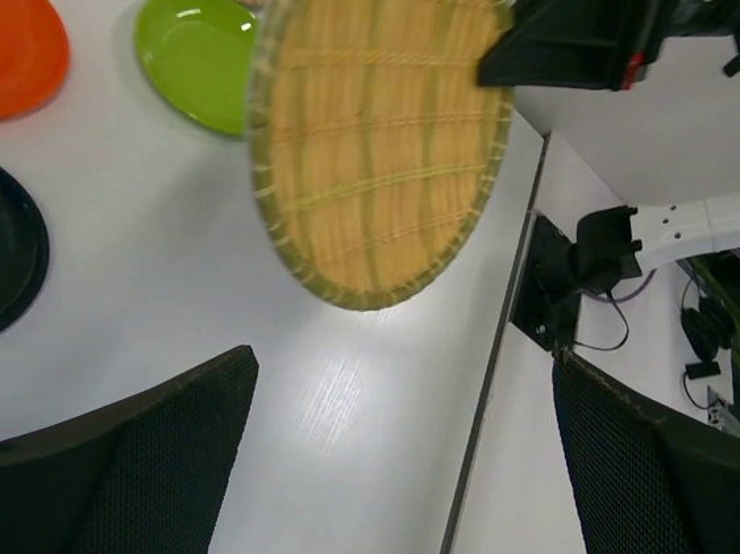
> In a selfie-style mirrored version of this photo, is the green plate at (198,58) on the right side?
yes
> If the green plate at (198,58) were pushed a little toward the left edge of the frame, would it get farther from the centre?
yes
